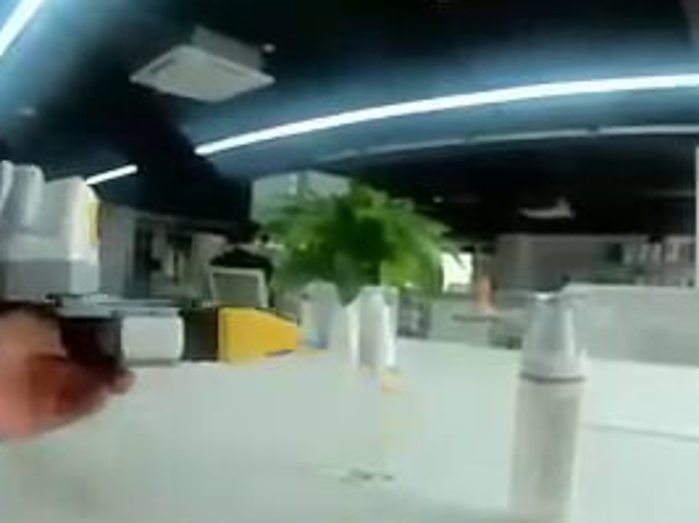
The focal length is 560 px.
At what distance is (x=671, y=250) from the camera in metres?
4.525

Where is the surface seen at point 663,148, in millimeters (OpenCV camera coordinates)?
(2747, -1043, 4327)

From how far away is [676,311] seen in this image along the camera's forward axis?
1099 mm

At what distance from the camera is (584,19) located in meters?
2.955

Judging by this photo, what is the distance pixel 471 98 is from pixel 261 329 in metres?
4.028

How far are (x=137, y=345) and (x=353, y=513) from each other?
0.477 feet

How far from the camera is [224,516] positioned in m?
0.272

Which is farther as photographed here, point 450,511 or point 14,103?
point 14,103

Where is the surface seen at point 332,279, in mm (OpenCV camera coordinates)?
(-30, 32, 993)

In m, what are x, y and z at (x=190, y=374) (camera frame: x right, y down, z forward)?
(-0.207, 0.141, 0.687)

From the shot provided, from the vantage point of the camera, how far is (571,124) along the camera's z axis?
4277 millimetres

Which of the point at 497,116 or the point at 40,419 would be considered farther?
the point at 497,116

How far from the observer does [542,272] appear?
4.955 metres

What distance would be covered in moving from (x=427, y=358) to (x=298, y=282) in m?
0.274

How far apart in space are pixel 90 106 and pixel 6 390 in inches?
199.39

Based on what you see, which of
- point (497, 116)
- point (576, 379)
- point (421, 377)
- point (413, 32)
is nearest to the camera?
point (576, 379)

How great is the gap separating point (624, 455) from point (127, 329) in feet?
1.192

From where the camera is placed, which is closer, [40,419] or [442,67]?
[40,419]

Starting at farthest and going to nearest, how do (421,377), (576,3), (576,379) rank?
(576,3)
(421,377)
(576,379)

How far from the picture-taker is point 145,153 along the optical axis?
17.465 ft

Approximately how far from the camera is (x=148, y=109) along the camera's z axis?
4.629m

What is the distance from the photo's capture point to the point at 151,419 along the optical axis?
0.456 m

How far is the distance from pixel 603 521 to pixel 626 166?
203.60 inches
